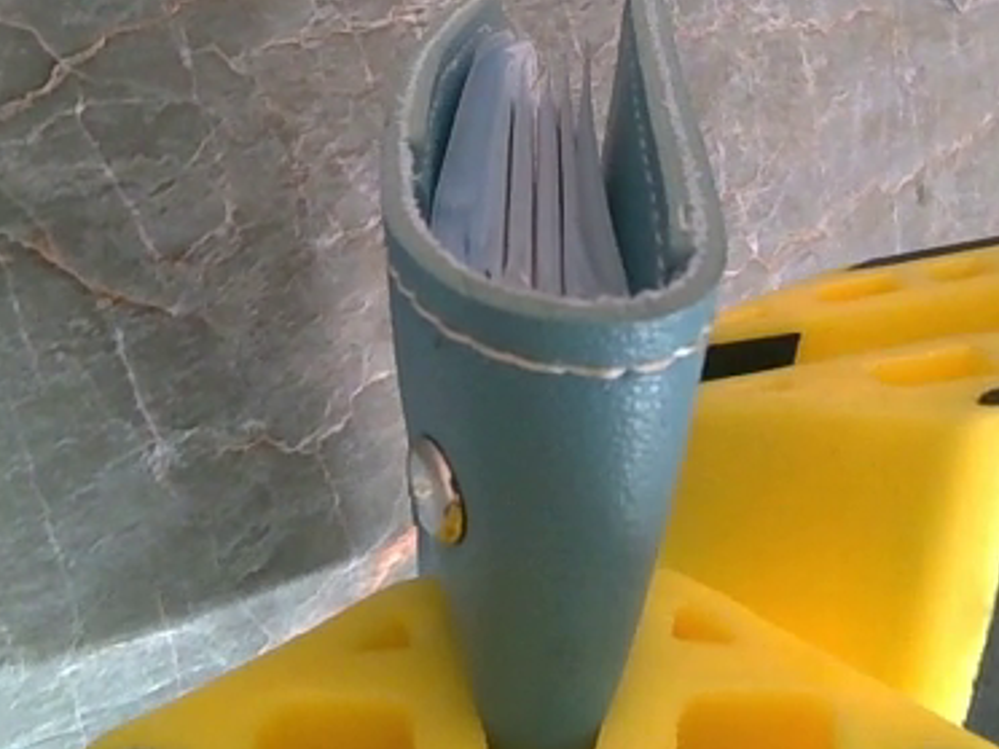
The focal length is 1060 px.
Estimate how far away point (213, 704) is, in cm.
6.9
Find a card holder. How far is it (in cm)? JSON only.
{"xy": [543, 382], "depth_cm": 5.4}
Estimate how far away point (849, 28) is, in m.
0.28
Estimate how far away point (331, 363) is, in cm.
16.7
